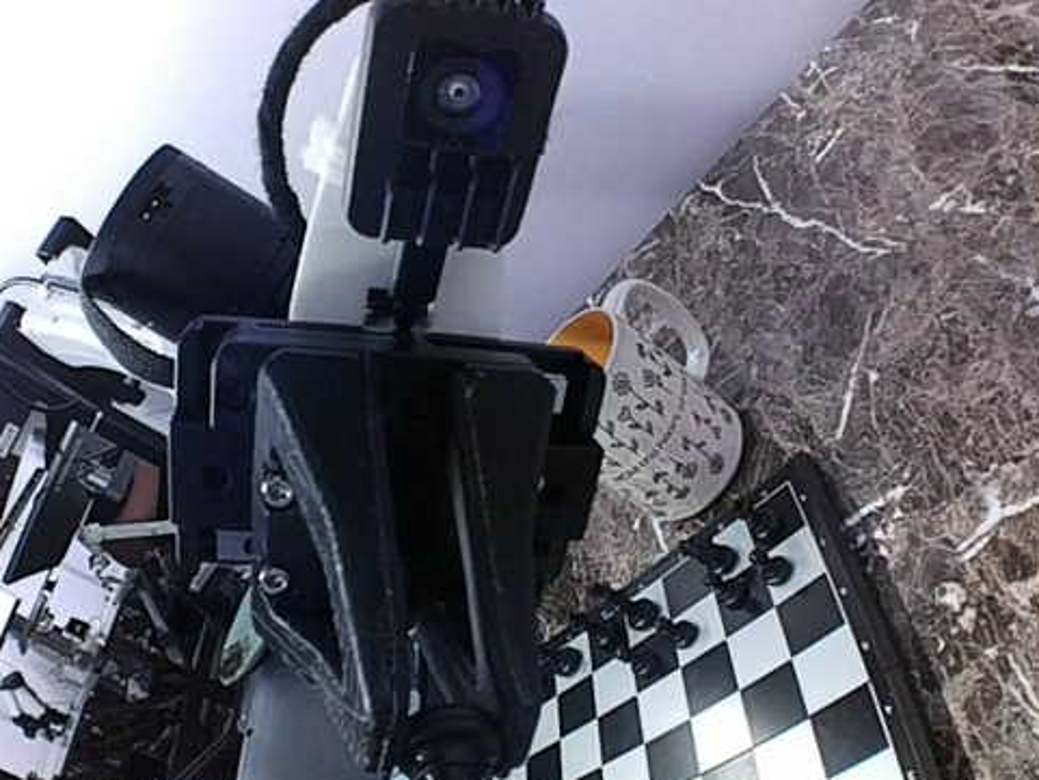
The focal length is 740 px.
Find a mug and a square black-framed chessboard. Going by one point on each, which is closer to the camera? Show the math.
Mug: at (668, 433), depth ≈ 40.3 cm
Square black-framed chessboard: at (722, 772), depth ≈ 31.0 cm
Comparison: 31.0 < 40.3
Answer: square black-framed chessboard
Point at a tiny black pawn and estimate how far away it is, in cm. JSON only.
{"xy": [640, 612], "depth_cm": 40.3}
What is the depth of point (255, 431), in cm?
14.6
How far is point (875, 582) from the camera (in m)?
0.31
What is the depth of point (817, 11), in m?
0.56
